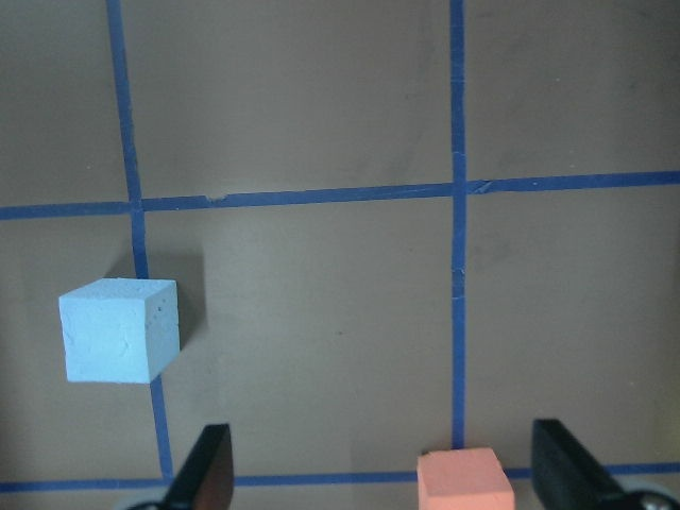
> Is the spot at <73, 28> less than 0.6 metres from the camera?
Yes.
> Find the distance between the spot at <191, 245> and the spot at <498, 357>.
0.256 metres.
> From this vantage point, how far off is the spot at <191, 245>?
0.381 metres.
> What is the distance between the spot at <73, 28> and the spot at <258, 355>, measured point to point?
0.278 metres.
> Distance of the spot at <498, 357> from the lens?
0.391 metres.
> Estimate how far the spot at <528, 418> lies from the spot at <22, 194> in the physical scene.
0.435 metres.
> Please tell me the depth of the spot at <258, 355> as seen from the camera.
0.397 metres.
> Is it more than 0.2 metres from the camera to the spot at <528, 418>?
Yes.
